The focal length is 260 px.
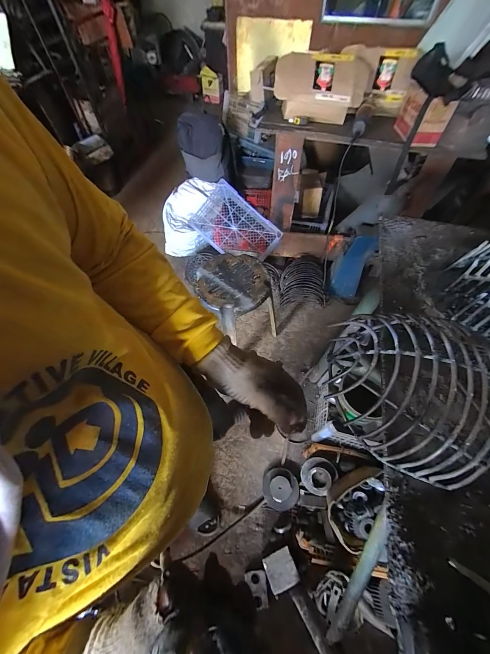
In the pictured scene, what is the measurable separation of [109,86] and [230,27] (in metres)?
0.97

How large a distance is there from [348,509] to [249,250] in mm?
1296

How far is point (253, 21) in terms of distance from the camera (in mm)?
1568

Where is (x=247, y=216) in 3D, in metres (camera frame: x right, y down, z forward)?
(0.014, -0.555, 1.308)

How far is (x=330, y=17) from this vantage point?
1.57 meters

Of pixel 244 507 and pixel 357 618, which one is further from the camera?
pixel 244 507

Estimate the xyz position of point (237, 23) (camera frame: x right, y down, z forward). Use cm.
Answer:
(-4.4, -179.9, 154.3)

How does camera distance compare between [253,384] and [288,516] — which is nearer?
[253,384]

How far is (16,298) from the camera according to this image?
136 mm

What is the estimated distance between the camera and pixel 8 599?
0.17 m

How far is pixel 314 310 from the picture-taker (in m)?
1.52

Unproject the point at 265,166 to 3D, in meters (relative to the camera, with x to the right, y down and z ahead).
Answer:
(0.138, -1.056, 1.708)

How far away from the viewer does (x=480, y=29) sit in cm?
102.4

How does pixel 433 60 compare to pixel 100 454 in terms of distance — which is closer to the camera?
pixel 100 454

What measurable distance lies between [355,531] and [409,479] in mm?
731

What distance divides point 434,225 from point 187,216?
51.86 inches

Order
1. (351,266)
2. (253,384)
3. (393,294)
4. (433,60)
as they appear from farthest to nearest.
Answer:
(351,266), (433,60), (393,294), (253,384)

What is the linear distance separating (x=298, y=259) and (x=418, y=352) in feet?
4.53

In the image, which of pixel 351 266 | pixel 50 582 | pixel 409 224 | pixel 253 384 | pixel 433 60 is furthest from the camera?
pixel 351 266

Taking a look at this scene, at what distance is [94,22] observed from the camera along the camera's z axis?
5.527 feet

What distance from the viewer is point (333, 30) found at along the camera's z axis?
145.5 centimetres

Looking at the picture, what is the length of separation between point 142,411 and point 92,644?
164 mm

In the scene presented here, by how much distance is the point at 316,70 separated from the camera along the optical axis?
103.2cm
